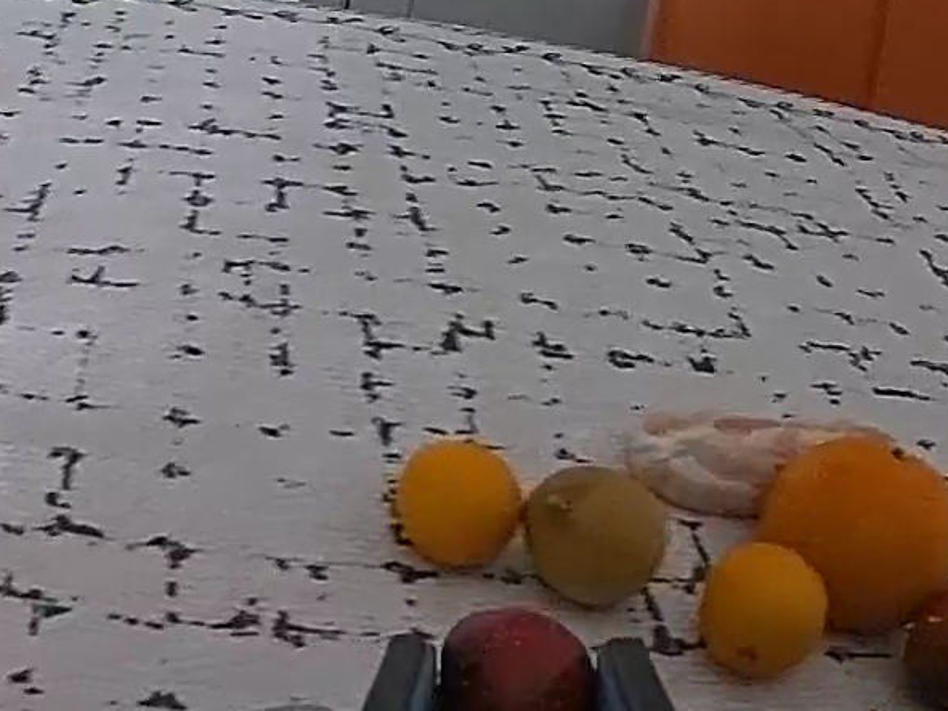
Putting the big orange near 863,532 into the spot the dark red fruit near 517,695 currently occupies means moving it which way in the image, left or right? left
A vertical line sweeps across the photo from right to left. Which does it reach last, the big orange near 863,532 or the small orange near 457,499? the small orange
